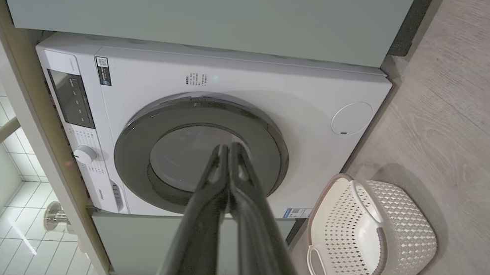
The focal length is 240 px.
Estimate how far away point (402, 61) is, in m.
0.62
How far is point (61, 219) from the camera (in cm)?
109.9
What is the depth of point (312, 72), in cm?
57.1
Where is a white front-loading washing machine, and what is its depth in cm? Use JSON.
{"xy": [158, 100], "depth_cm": 57.9}
